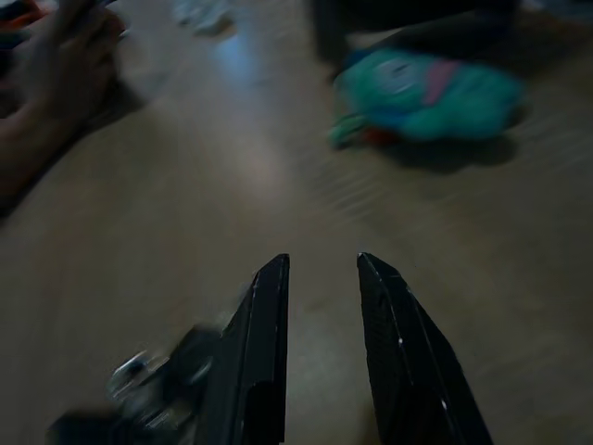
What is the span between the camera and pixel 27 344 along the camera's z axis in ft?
0.720

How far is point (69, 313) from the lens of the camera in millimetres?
227

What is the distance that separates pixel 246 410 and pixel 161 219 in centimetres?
22.2

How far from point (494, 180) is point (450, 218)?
0.035m

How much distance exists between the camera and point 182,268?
224 mm

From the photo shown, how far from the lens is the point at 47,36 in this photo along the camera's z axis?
1.174 ft

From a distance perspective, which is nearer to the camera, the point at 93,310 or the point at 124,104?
the point at 93,310

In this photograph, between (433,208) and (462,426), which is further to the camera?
(433,208)

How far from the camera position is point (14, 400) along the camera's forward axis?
19.5 cm

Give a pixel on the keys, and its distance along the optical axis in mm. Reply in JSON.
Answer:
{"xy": [148, 389], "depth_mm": 165}

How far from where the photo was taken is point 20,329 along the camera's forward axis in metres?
0.230

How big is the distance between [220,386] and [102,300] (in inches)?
7.45

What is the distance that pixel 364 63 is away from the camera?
0.722 feet

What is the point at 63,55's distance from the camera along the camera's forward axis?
372 millimetres

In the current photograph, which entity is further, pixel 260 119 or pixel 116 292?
pixel 260 119

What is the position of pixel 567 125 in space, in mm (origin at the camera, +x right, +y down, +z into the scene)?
(153, -55, 207)

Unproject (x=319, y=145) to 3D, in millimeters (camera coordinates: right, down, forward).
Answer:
(17, -56, 265)

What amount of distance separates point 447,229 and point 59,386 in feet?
0.703
